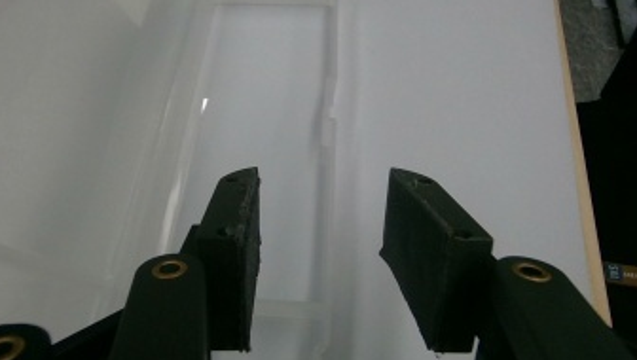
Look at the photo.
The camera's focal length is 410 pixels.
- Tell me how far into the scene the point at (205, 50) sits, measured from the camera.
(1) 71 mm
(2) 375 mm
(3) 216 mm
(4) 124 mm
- (3)
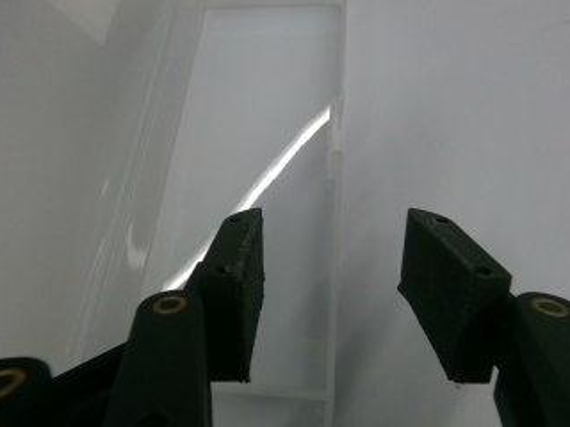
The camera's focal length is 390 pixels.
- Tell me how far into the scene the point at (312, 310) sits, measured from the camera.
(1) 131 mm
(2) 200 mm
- (1)
